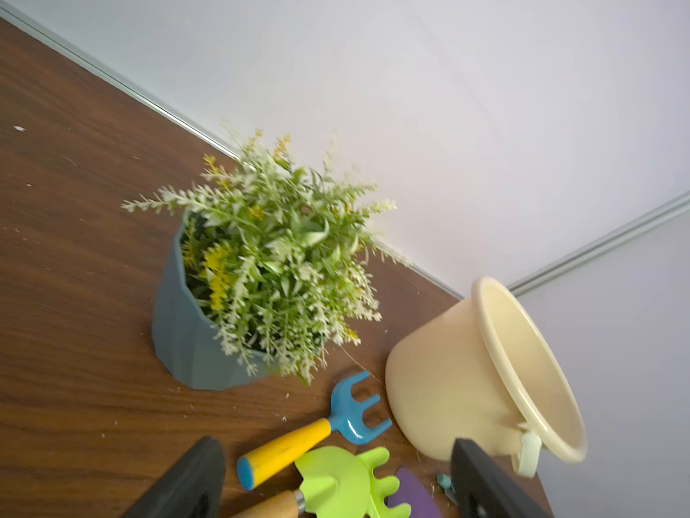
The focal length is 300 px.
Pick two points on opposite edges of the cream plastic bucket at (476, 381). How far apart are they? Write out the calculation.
Actual size ≈ 23.9 cm
Edge pixels: (415, 446), (553, 354)
Size in pixels = √((553 - 415)² + (446 - 354)²) = 166 px
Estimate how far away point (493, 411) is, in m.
0.324
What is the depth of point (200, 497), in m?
0.078
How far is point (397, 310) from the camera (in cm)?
56.5
